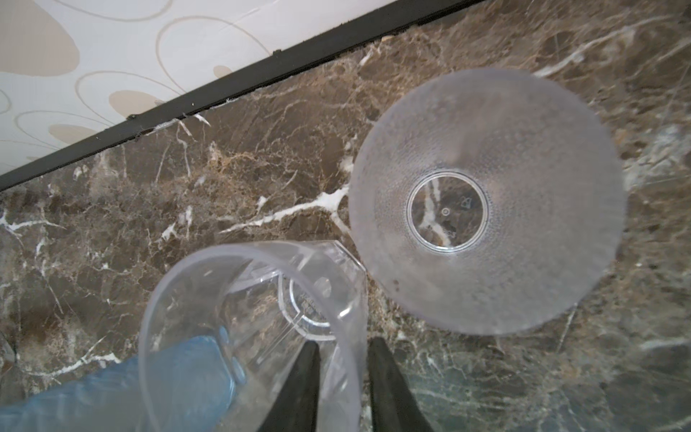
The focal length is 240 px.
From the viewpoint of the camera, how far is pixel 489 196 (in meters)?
0.14

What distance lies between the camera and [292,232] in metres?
0.18

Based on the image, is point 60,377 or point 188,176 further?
point 60,377

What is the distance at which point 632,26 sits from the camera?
0.12 m

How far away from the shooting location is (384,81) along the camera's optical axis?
0.534 ft

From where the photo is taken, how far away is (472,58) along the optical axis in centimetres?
14.6

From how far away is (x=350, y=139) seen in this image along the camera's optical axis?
16.9 cm

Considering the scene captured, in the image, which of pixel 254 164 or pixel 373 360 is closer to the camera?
pixel 373 360

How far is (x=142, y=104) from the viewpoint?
10.23 inches

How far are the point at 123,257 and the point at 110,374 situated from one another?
0.14 meters

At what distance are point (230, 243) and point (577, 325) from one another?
228 millimetres

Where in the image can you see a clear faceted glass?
(254, 321)

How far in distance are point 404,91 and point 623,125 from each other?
11.3 cm

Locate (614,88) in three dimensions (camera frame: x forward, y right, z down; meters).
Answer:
(0.124, 0.138, -0.060)

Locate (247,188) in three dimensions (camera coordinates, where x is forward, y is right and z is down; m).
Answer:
(0.196, -0.079, -0.020)

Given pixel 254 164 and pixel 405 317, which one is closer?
pixel 405 317

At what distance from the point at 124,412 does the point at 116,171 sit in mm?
219

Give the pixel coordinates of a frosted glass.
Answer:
[486, 202]

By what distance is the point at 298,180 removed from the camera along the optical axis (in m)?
0.18
